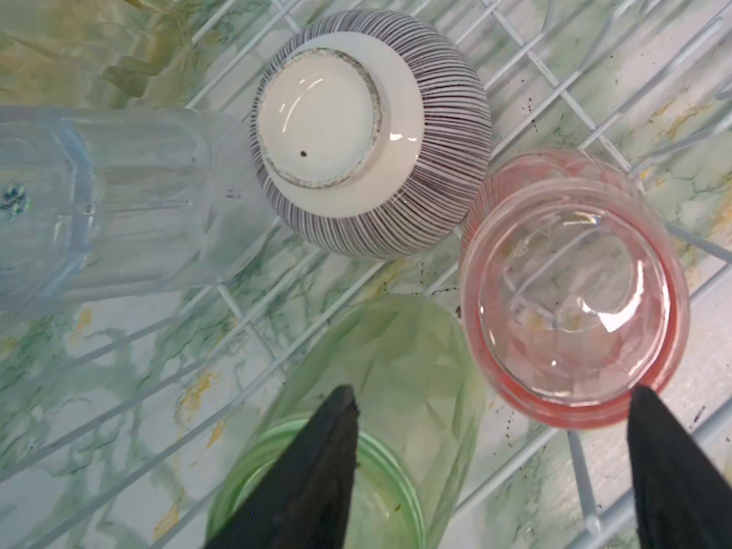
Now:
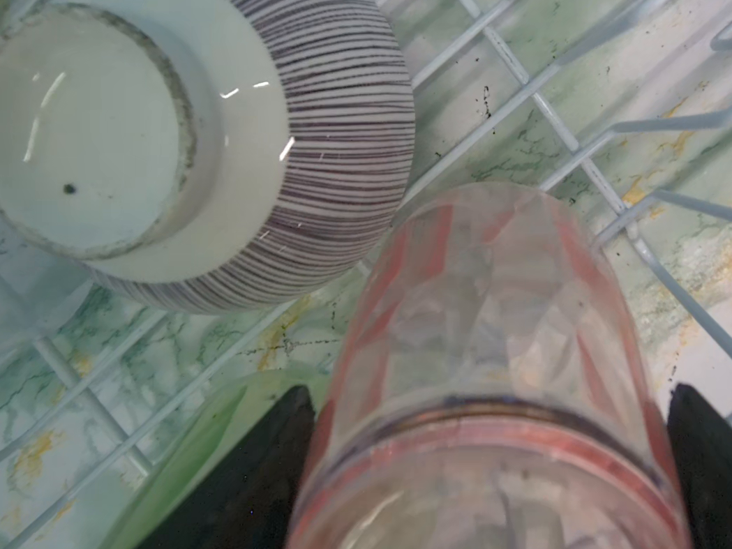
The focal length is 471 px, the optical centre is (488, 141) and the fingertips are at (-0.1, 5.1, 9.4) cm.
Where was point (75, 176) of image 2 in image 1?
[307, 146]
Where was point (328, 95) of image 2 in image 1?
[442, 100]
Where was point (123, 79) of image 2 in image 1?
[342, 88]
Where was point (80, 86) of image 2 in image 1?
[317, 93]
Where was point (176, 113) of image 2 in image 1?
[372, 102]
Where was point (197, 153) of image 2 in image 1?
[382, 124]
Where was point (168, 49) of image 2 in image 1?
[368, 69]
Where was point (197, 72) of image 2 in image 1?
[380, 83]
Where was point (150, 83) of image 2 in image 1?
[358, 88]
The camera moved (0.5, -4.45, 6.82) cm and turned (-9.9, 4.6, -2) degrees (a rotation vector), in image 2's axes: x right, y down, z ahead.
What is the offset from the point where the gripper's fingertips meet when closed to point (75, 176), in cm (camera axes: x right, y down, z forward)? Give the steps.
In image 1: (307, 146)
Lens distortion: small
Without the rotation = (307, 146) rotated by (9.9, -4.6, 2) degrees = (260, 55)
Shift in x = 260 − 75 = 185 px
Pixels from centre = 260 − 488 = -228 px
Depth = (focal length × move right − pixels from centre × move ahead) ÷ shift = (471 × 0.5 − (-228) × 6.82) ÷ 185 = (235.5 − (-1554.96)) ÷ 185 = 1790.46 ÷ 185 = 9.7 cm
Right of the camera = (x − centre x) × depth ÷ focal length = (75 − 488) × 9.7 ÷ 471 = -8.5 cm
Down from the camera = (y − centre y) × depth ÷ focal length = (176 − 141) × 9.7 ÷ 471 = 0.7 cm
Offset = (right, down, depth) − fingertips = (-8.5, 0.7, 9.7) − (-0.1, 5.1, 9.4) = (-8.4, -4.4, 0.3) cm
Between the fingers? no
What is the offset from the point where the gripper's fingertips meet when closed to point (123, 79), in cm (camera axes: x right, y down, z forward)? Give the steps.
In image 1: (342, 88)
Lens distortion: small
Without the rotation = (342, 88) rotated by (9.9, -4.6, 2) degrees = (297, -6)
Shift in x = 297 − 123 = 174 px
Pixels from centre = 297 − 488 = -191 px
Depth = (focal length × move right − pixels from centre × move ahead) ÷ shift = (471 × 0.5 − (-191) × 6.82) ÷ 174 = (235.5 − (-1302.62)) ÷ 174 = 1538.12 ÷ 174 = 8.8 cm
Right of the camera = (x − centre x) × depth ÷ focal length = (123 − 488) × 8.8 ÷ 471 = -6.8 cm
Down from the camera = (y − centre y) × depth ÷ focal length = (79 − 141) × 8.8 ÷ 471 = -1.2 cm
Offset = (right, down, depth) − fingertips = (-6.8, -1.2, 8.8) − (-0.1, 5.1, 9.4) = (-6.7, -6.3, -0.6) cm
Between the fingers? no
